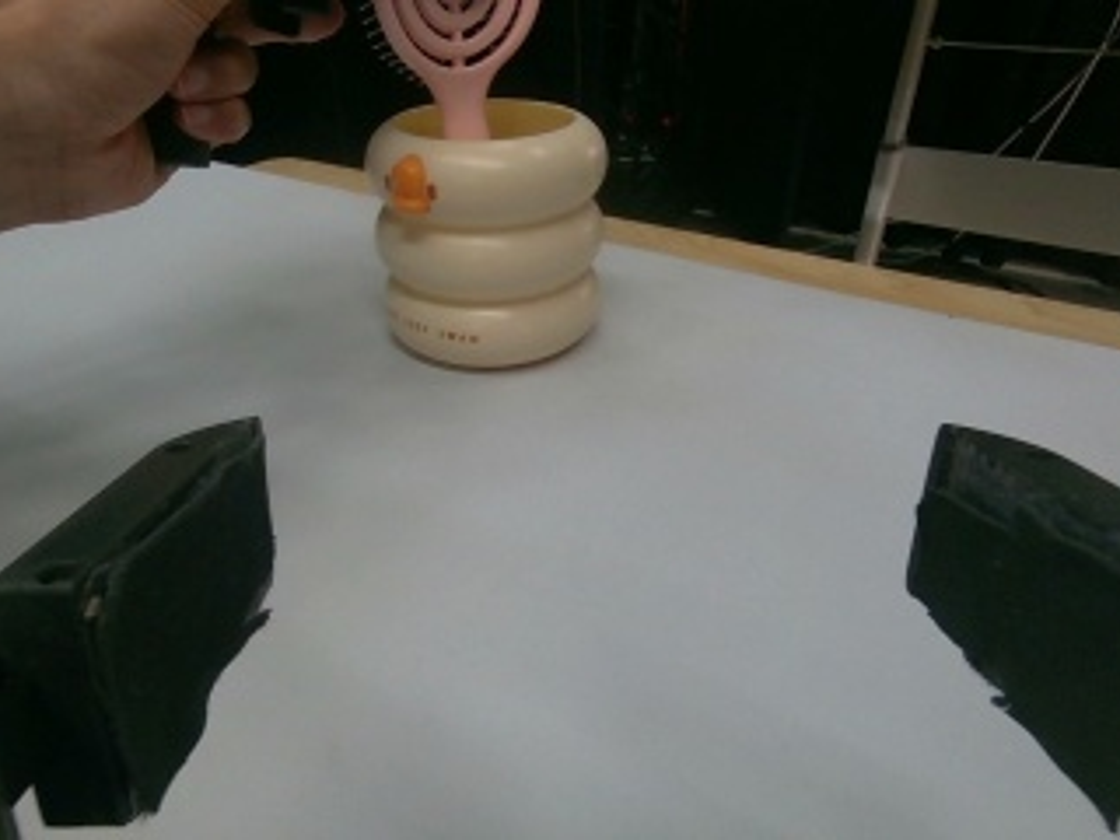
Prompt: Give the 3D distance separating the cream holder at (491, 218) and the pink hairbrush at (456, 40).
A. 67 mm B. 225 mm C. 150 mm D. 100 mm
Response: A

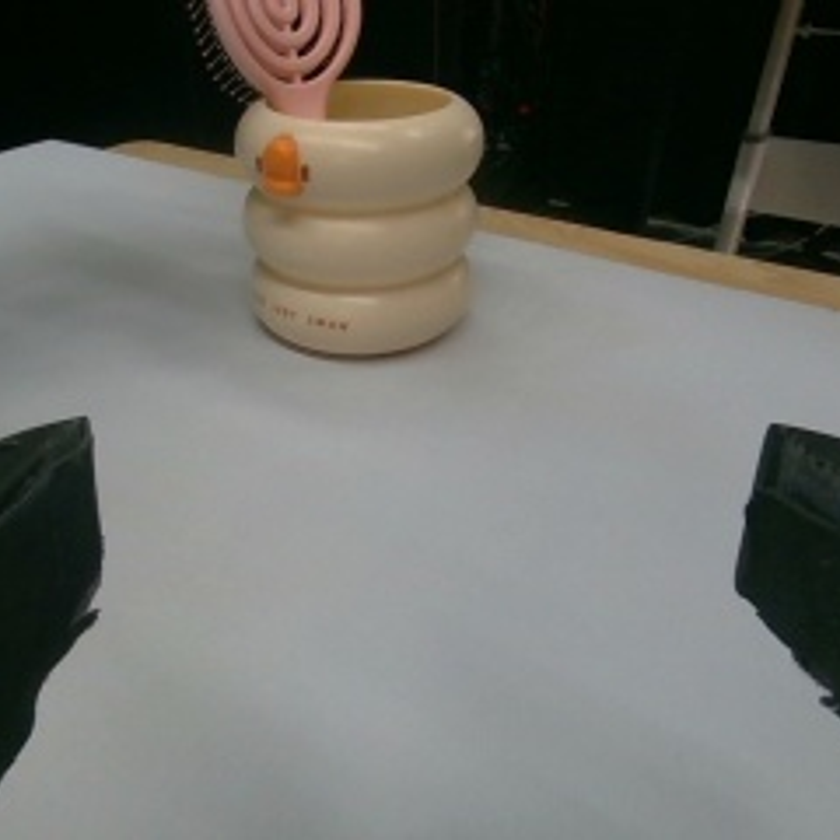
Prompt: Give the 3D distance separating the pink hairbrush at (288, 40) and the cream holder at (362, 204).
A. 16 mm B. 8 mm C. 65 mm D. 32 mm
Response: C

